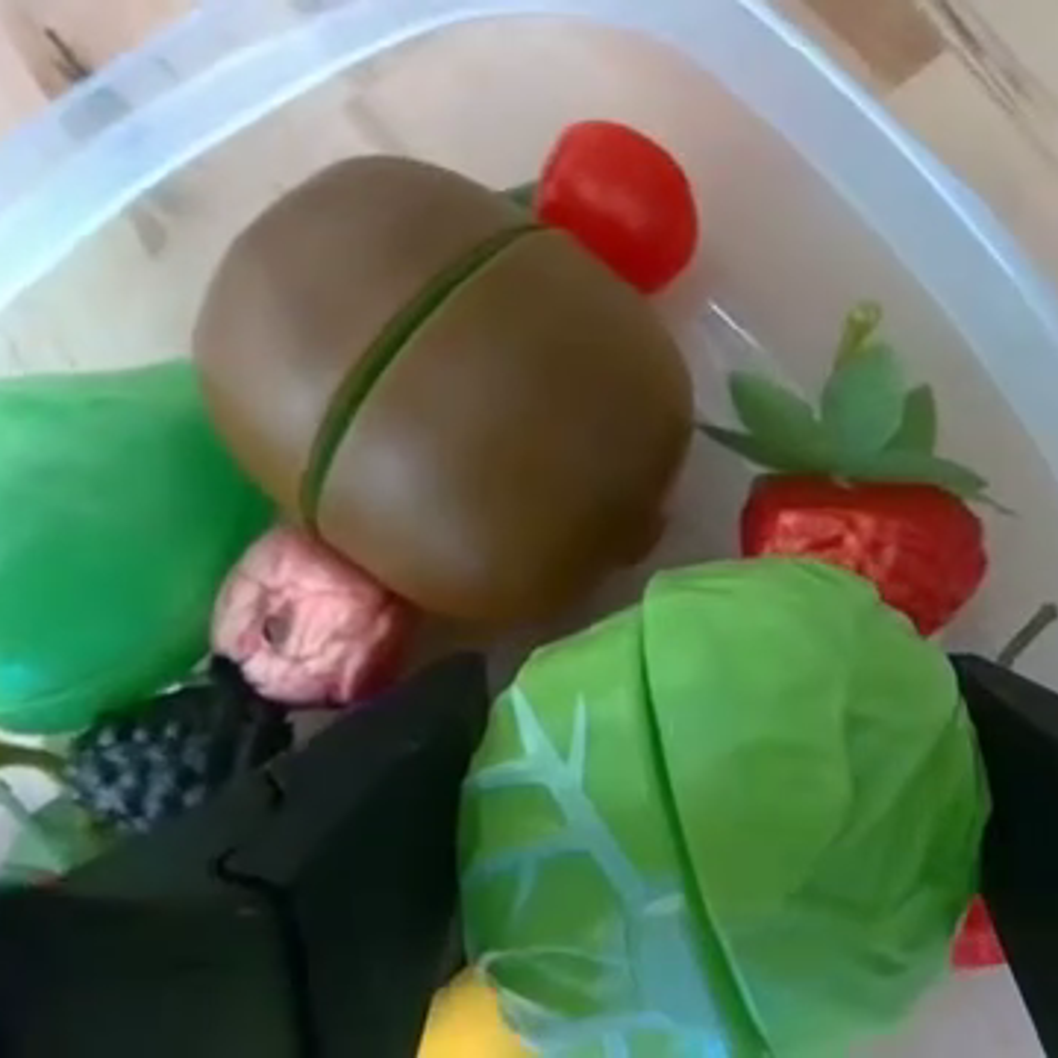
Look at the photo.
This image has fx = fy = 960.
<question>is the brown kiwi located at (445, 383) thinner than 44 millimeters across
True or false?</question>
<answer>False.</answer>
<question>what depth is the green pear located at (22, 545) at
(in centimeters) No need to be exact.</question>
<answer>Around 11 centimeters.</answer>
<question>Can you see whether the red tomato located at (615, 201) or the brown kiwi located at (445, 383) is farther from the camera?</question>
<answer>The red tomato.</answer>
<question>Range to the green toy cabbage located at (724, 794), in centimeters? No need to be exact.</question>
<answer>Around 8 centimeters.</answer>
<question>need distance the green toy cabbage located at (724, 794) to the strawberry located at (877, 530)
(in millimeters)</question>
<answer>Around 51 millimeters.</answer>
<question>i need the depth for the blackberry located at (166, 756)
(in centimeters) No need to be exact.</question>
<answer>Around 12 centimeters.</answer>
